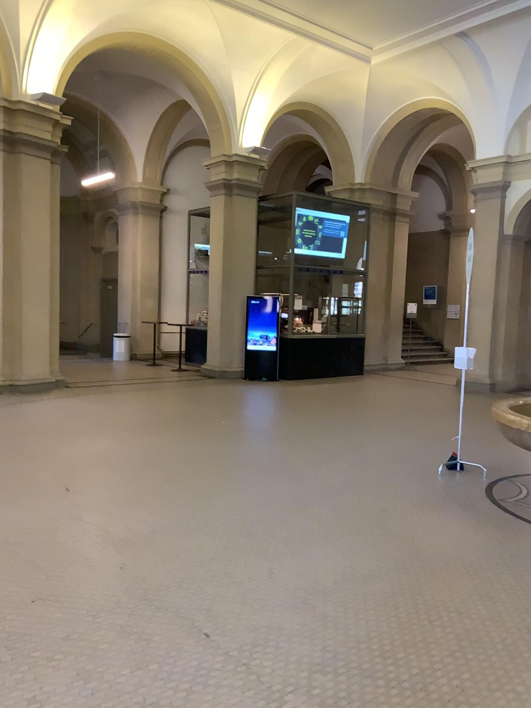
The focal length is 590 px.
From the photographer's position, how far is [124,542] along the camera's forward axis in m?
3.91

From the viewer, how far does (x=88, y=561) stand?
142 inches

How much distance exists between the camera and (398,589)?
134 inches

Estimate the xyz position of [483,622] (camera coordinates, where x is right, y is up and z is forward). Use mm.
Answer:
(1154, -1450, 3096)

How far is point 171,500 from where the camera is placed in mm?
4738

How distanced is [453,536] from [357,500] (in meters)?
0.91

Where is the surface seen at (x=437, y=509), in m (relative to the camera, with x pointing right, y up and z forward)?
(1.40, -1.32, 4.78)

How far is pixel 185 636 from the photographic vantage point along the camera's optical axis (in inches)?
112

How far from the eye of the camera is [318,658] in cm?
271

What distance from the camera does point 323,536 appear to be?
4.16 metres

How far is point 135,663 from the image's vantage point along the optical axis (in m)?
2.62

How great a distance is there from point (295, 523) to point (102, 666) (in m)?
2.04

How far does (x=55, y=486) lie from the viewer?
492 cm

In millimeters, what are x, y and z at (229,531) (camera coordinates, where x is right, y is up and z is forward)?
(-247, -1312, 4184)
